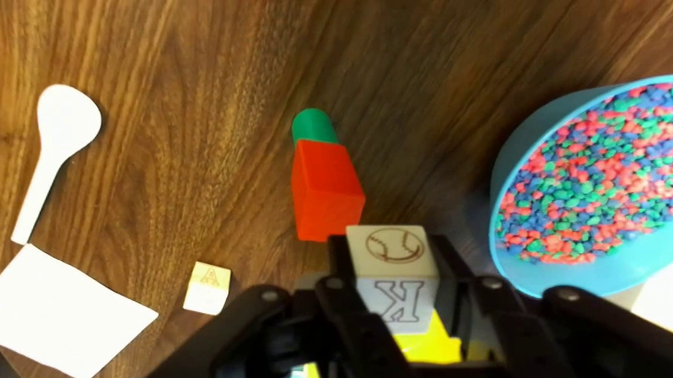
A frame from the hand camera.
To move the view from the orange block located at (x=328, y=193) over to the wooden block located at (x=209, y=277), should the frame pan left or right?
Left
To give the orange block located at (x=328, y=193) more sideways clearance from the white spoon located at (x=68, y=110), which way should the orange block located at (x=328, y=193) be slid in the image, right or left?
Right
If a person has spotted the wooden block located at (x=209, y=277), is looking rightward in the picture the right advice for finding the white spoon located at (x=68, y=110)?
No
